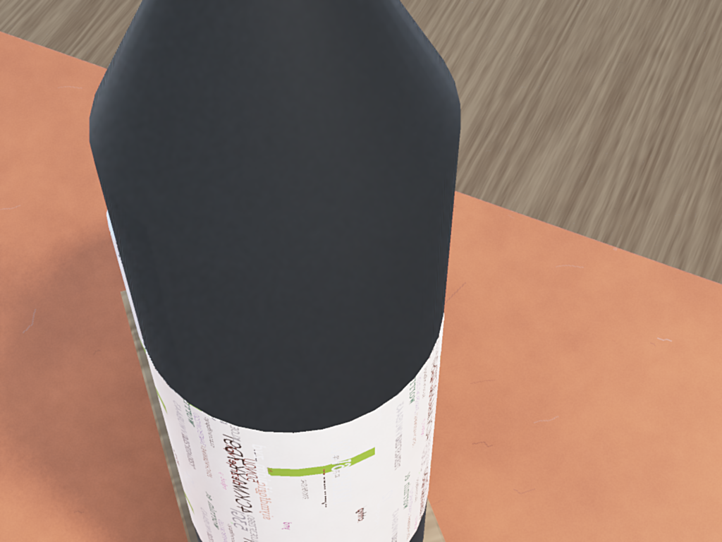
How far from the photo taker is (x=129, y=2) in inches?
82.99

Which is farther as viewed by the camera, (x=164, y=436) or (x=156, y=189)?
(x=164, y=436)

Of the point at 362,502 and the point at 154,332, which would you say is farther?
the point at 362,502

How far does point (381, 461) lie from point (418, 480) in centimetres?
4.5

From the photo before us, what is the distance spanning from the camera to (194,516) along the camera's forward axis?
416 mm

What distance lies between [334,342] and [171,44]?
0.084m

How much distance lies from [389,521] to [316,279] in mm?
149

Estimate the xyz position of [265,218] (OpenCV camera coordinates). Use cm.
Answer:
(-2.0, -1.1, 25.8)

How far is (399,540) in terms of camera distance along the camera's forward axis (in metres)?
0.417

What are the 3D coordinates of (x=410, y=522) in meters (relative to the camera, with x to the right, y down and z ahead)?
(0.017, 0.086, 0.416)

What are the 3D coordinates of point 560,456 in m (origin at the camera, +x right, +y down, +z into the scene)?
(0.093, 0.086, 0.564)

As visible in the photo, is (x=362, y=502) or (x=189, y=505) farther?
(x=189, y=505)

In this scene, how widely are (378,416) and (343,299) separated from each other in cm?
6.4

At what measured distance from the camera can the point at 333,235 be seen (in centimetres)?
26.2

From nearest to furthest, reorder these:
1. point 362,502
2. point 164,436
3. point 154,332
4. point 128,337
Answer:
point 154,332 → point 362,502 → point 164,436 → point 128,337

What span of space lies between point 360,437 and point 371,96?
11.6 centimetres

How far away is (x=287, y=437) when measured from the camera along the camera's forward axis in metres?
0.327

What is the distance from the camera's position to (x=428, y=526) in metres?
0.475

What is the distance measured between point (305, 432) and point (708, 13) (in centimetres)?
192.5

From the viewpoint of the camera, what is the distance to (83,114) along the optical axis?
694 mm

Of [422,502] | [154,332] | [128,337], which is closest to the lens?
[154,332]

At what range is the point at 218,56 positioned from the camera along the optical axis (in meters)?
0.244

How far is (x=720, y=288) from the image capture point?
62.0cm
